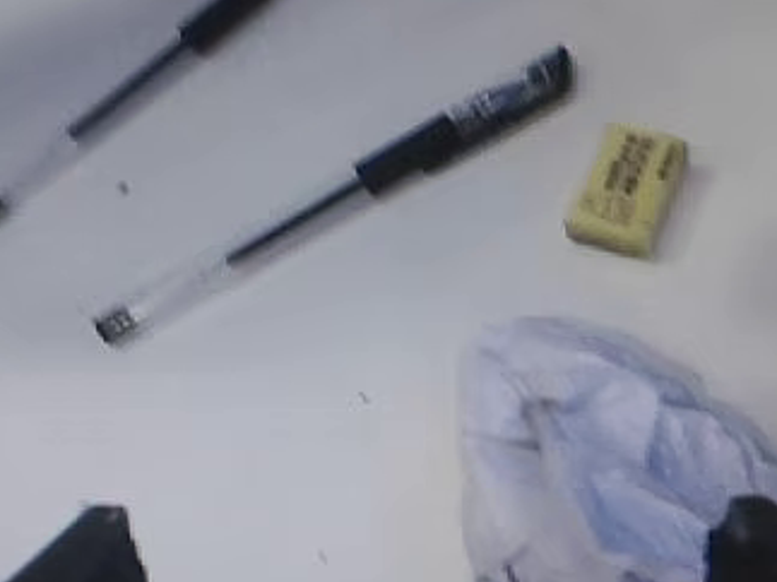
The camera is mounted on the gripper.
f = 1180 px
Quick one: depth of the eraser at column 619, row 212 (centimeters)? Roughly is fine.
30 cm.
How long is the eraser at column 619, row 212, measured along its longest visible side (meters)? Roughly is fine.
0.03 m.
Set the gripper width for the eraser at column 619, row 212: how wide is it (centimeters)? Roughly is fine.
2 cm.
